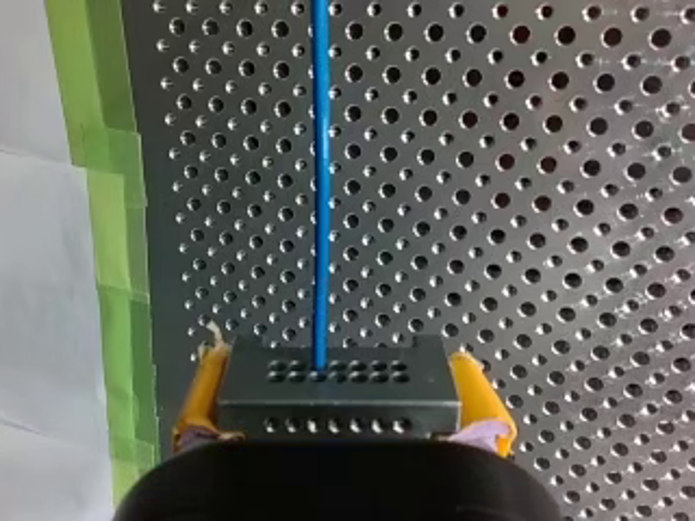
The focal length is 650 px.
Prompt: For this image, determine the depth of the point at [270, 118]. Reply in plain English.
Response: Approximately 36.2 cm.

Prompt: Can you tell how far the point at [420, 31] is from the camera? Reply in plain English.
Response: The camera is 32.4 cm from the point at [420, 31].

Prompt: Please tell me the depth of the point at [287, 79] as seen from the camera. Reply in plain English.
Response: It's roughly 35.1 cm from the lens.

